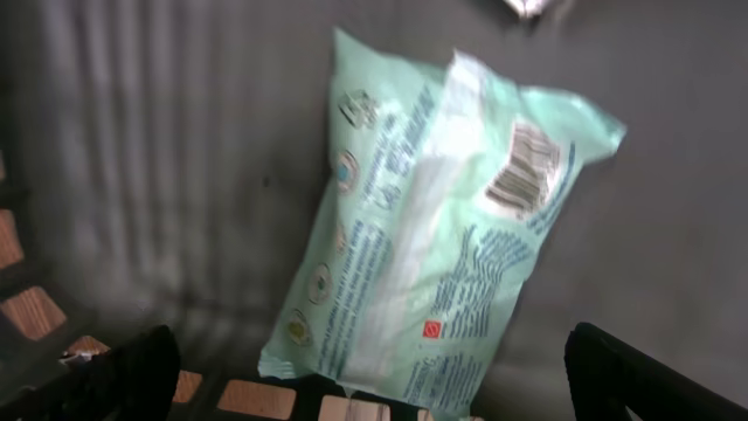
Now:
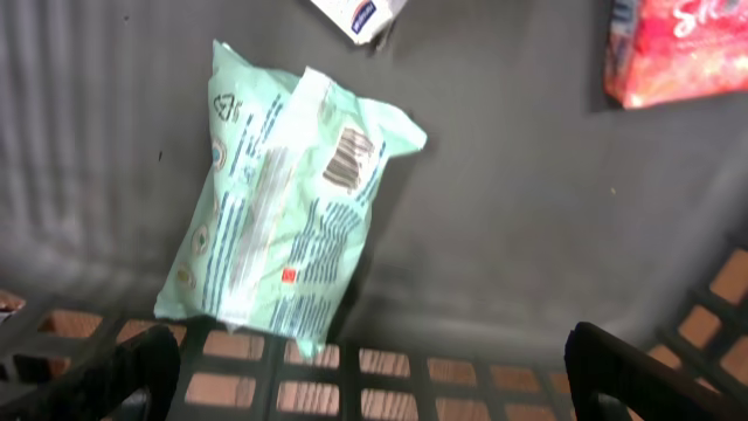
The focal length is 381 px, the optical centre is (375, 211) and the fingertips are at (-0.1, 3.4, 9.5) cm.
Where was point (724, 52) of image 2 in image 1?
out of view
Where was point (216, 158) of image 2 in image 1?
[344, 178]
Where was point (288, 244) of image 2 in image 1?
[433, 289]
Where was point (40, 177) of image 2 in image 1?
[138, 212]
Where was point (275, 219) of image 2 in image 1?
[419, 255]
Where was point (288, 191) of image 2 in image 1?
[438, 217]
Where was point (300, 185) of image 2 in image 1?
[454, 208]
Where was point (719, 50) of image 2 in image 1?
out of view
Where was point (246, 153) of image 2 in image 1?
[387, 168]
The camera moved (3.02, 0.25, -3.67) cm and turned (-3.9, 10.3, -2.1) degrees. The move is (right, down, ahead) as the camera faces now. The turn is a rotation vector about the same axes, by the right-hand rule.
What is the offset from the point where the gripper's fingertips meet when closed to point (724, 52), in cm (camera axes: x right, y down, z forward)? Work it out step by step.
In image 1: out of view, so can't triangulate
Estimated depth ≈ 14.4 cm
Right of the camera ≈ 13.4 cm
Down from the camera ≈ -6.1 cm
Offset = (right, down, depth) - fingertips = (13.4, -6.1, 14.4) - (-0.1, 3.4, 9.5) = (13.5, -9.5, 4.9) cm
Between the fingers? no
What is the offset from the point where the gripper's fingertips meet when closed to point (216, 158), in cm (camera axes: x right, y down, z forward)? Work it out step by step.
In image 1: (344, 178)
Lens distortion: small
With the camera's turn undone = (344, 178) rotated by (3.9, -10.3, 2.1) degrees = (274, 148)
Shift in x = 274 - 216 = 58 px
Pixels from centre = 274 - 375 = -101 px
Depth = (focal length · move right - pixels from centre · move ahead) / shift = (381 · 3.02 - (-101) · (-3.67)) / 58 = (1150.62 - 370.67) / 58 = 779.95 / 58 = 13.4 cm
Right of the camera = (x - centre x) · depth / focal length = (216 - 375) · 13.4 / 381 = -5.6 cm
Down from the camera = (y - centre y) · depth / focal length = (158 - 211) · 13.4 / 381 = -1.9 cm
Offset = (right, down, depth) - fingertips = (-5.6, -1.9, 13.4) - (-0.1, 3.4, 9.5) = (-5.5, -5.3, 3.9) cm
Between the fingers? no
